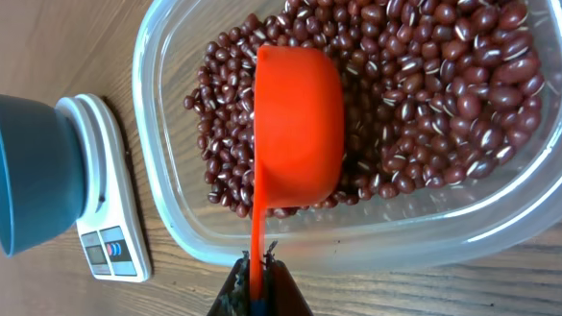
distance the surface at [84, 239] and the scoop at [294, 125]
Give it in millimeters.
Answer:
about 414 millimeters
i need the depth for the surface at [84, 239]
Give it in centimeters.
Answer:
about 39.4 centimeters
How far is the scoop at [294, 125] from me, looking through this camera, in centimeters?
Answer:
about 9.4 centimeters
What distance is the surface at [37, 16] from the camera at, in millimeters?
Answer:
about 522 millimeters
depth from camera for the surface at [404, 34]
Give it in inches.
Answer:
about 4.3 inches
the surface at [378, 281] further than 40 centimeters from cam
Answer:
no
